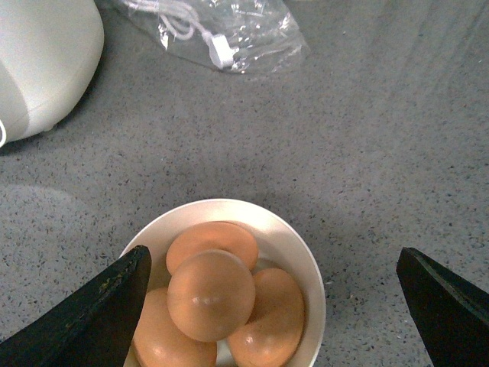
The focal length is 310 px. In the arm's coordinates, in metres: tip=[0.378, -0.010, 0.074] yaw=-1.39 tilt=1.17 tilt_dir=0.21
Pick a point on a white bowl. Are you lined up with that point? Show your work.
White bowl: pixel (283, 248)
Where the gripper would land if lowered straight down: (267, 312)
Error right in the picture ≈ 0.010 m
Error up in the picture ≈ 0.040 m
Picture right, in the arm's axes = (cos(yaw), sin(yaw)) = (cos(-1.39), sin(-1.39)) = (0.180, -0.984)
Picture up, in the arm's axes = (-sin(yaw), cos(yaw)) = (0.984, 0.180)
Move = error right × picture right + error up × picture up = 0.010 × (0.180, -0.984) + 0.040 × (0.984, 0.180) = (0.041, -0.003) m
Target = tip + move = (0.378, -0.010) + (0.041, -0.003) = (0.419, -0.013) m
Length of the move = √(0.041² + (-0.003)²) = 0.041 m
Lined up (within 0.02 m)? 0.041 ≥ 0.02, so no
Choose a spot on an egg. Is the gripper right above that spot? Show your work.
Egg: pixel (160, 344)
Where the gripper would land if lowered straight down: (267, 312)
Error right in the picture ≈ -0.054 m
Error up in the picture ≈ -0.015 m
Picture right, in the arm's axes = (cos(yaw), sin(yaw)) = (cos(-1.39), sin(-1.39)) = (0.180, -0.984)
Picture up, in the arm's axes = (-sin(yaw), cos(yaw)) = (0.984, 0.180)
Move = error right × picture right + error up × picture up = -0.054 × (0.180, -0.984) + (-0.015) × (0.984, 0.180) = (-0.024, 0.050) m
Target = tip + move = (0.378, -0.010) + (-0.024, 0.050) = (0.354, 0.040) m
Length of the move = √((-0.024)² + 0.050²) = 0.055 m
Lined up (within 0.02 m)? 0.055 ≥ 0.02, so no
